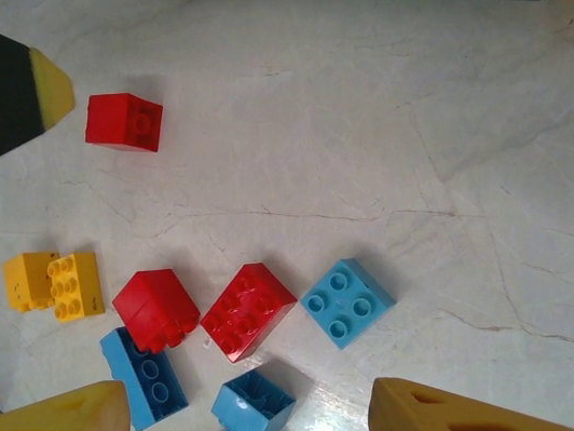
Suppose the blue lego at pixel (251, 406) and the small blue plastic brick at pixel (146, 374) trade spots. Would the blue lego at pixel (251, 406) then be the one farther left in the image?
yes

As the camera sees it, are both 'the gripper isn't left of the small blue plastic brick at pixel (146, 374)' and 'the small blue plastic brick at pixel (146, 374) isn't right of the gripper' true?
yes

